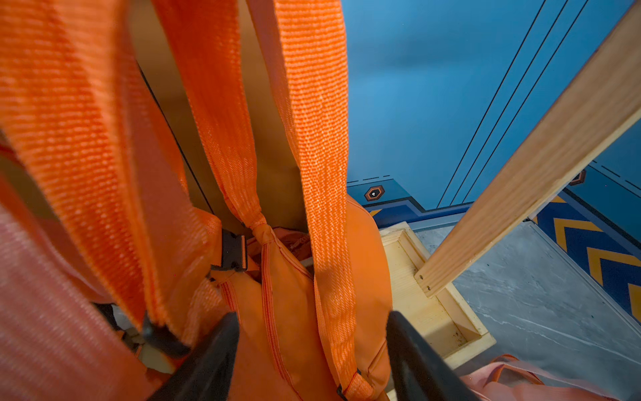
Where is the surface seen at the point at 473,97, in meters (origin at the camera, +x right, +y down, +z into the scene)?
(0.272, -0.158, 0.380)

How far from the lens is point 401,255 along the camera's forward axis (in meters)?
0.498

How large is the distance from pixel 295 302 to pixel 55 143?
0.312 m

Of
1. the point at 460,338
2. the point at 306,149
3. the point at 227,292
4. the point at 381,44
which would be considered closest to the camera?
the point at 306,149

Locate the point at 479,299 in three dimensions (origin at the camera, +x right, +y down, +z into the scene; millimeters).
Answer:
(332, 192, 447)

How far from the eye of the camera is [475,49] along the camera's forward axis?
0.325 meters

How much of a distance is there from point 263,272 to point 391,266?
0.300 metres

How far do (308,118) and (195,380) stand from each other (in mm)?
82

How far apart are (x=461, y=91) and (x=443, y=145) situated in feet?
0.329

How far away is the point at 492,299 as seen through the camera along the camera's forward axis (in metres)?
0.447

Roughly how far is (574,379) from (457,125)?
43.3cm

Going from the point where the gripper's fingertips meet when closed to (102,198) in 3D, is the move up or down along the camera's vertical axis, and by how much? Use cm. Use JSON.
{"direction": "up", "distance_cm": 5.0}

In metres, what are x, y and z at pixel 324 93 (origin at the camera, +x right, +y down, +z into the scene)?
(0.004, -0.035, 0.081)

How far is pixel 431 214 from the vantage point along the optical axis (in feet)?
1.940

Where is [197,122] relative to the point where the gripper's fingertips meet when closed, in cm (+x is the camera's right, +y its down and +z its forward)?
(-8.4, -10.0, 6.6)

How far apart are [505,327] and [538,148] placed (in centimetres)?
36.5

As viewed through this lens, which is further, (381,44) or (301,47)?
(381,44)

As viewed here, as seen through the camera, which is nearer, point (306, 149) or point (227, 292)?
point (306, 149)

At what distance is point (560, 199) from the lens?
560 mm

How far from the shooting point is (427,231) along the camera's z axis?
1.833 ft

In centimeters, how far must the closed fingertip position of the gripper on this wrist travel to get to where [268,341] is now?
21.8

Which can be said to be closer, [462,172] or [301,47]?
[301,47]

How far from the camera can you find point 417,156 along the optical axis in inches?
17.60

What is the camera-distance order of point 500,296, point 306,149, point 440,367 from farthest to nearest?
point 500,296 → point 306,149 → point 440,367

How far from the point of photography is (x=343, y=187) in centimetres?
10.8

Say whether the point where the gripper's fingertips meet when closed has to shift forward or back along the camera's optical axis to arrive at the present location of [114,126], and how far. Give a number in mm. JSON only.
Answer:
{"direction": "back", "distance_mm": 41}

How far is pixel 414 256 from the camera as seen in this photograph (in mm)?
476
